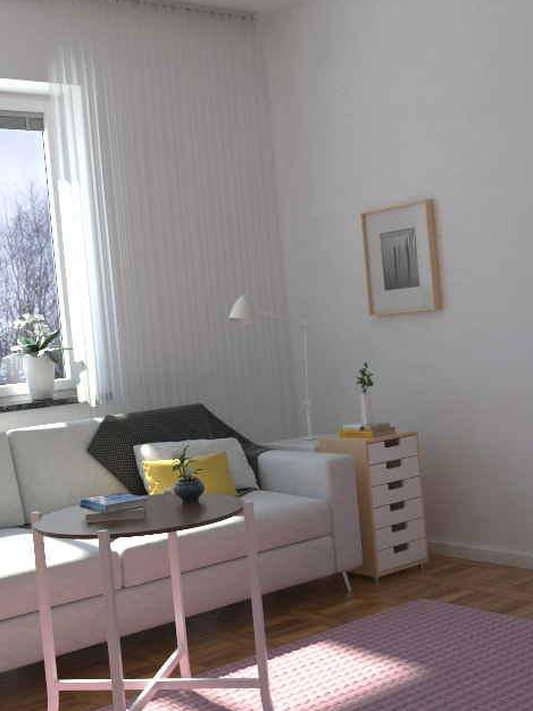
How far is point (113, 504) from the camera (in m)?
2.911
